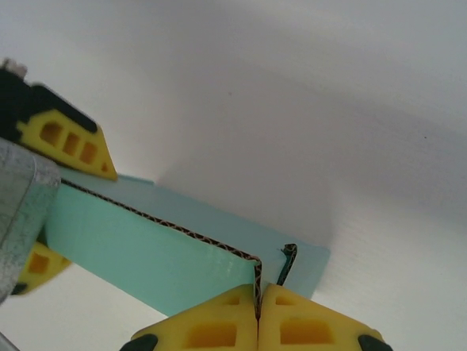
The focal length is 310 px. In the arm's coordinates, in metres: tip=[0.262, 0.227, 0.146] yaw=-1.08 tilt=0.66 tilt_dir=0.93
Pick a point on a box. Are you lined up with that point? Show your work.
Box: pixel (150, 252)
Going straight down, the gripper lands at: (314, 255)
Offset right in the image ≈ -0.043 m
Offset up in the image ≈ 0.013 m
Image right, in the arm's axes = (cos(yaw), sin(yaw)) = (cos(-1.08), sin(-1.08)) = (0.471, -0.882)
Image up, in the arm's axes = (-sin(yaw), cos(yaw)) = (0.882, 0.471)
Move = offset right × image right + offset up × image up = -0.043 × (0.471, -0.882) + 0.013 × (0.882, 0.471) = (-0.009, 0.044) m
New position = tip + move = (0.262, 0.227) + (-0.009, 0.044) = (0.253, 0.271) m
Distance to move = √((-0.009)² + 0.044²) = 0.045 m
Lined up (within 0.02 m)? 0.045 ≥ 0.02, so no
